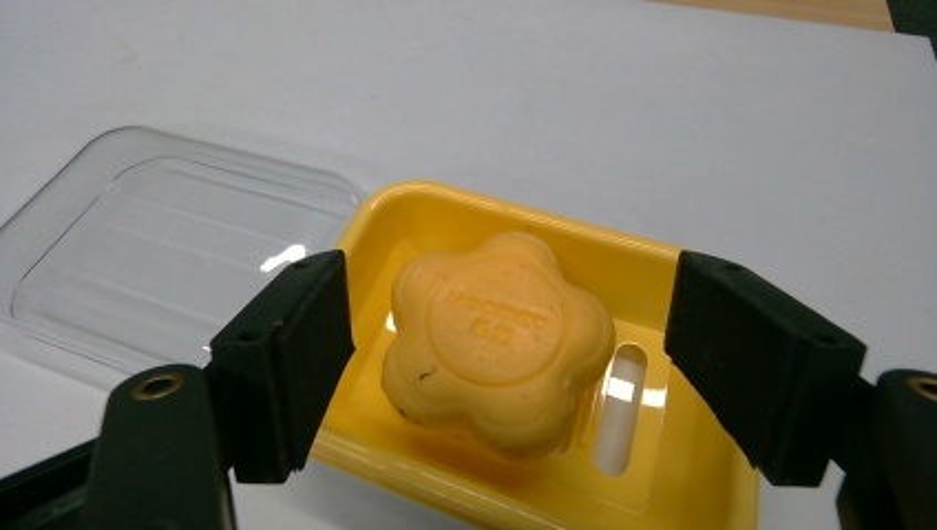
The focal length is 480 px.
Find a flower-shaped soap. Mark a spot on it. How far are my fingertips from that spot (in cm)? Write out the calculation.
Where the fingertips would meet: at (505, 292), depth ~ 11.2 cm
Flower-shaped soap: at (498, 352), depth ~ 12.1 cm
Ahead = object depth - fingertip depth = 12.1 - 11.2 = 0.9 cm
Right of the fingertips ~ -0.1 cm
Down from the fingertips ~ 1.6 cm
Straight-line distance = sqrt(ahead**2 + right**2 + down**2) = sqrt(0.9**2 + (-0.1)**2 + 1.6**2) = 1.8 cm
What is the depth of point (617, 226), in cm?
19.7
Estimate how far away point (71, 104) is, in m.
0.25
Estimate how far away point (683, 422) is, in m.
0.14
